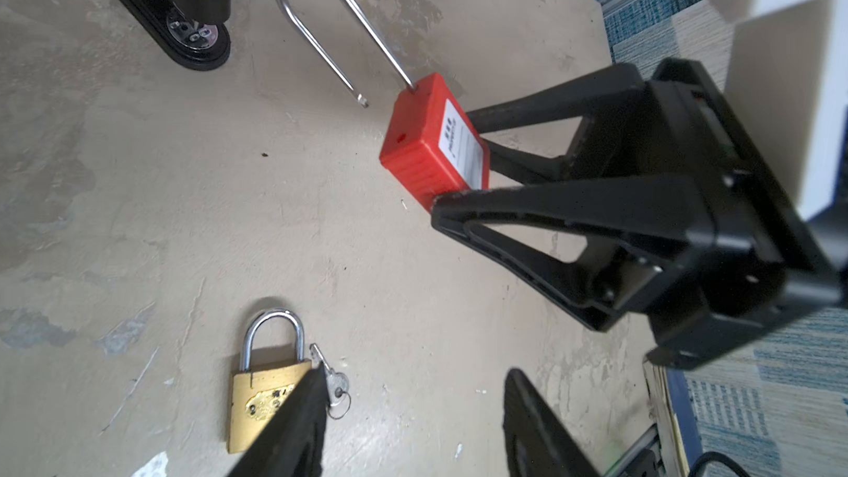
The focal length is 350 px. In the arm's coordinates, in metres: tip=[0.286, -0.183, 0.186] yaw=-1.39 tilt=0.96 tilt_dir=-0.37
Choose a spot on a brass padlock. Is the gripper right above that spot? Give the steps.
Brass padlock: pixel (262, 388)
Going straight down, the gripper lands at: (252, 348)
Error right in the image ≈ 0.007 m
Error up in the image ≈ -0.022 m
Image right, in the arm's axes = (cos(yaw), sin(yaw)) = (cos(-1.39), sin(-1.39)) = (0.180, -0.984)
Image up, in the arm's axes = (-sin(yaw), cos(yaw)) = (0.984, 0.180)
Move = error right × image right + error up × image up = 0.007 × (0.180, -0.984) + (-0.022) × (0.984, 0.180) = (-0.020, -0.011) m
New position = tip + move = (0.286, -0.183) + (-0.020, -0.011) = (0.266, -0.194) m
Length of the move = √((-0.020)² + (-0.011)²) = 0.023 m
Lined up (within 0.02 m)? 0.023 ≥ 0.02, so no
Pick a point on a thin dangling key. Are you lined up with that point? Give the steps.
Thin dangling key: pixel (336, 377)
Going straight down, the gripper lands at: (252, 348)
Error right in the image ≈ 0.062 m
Error up in the image ≈ -0.023 m
Image right, in the arm's axes = (cos(yaw), sin(yaw)) = (cos(-1.39), sin(-1.39)) = (0.180, -0.984)
Image up, in the arm's axes = (-sin(yaw), cos(yaw)) = (0.984, 0.180)
Move = error right × image right + error up × image up = 0.062 × (0.180, -0.984) + (-0.023) × (0.984, 0.180) = (-0.011, -0.065) m
New position = tip + move = (0.286, -0.183) + (-0.011, -0.065) = (0.275, -0.248) m
Length of the move = √((-0.011)² + (-0.065)²) = 0.066 m
Lined up (within 0.02 m)? 0.066 ≥ 0.02, so no
